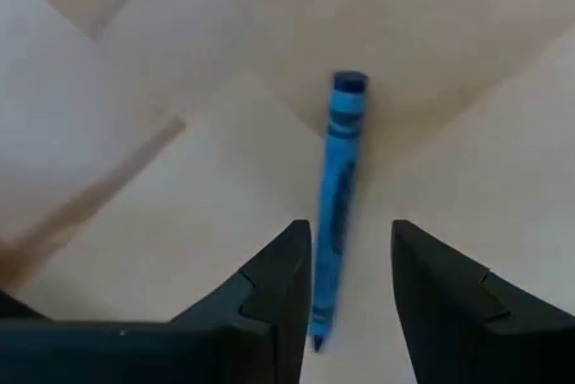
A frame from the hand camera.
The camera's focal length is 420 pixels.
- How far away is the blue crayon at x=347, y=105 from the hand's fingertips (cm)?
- ~3.6 cm.
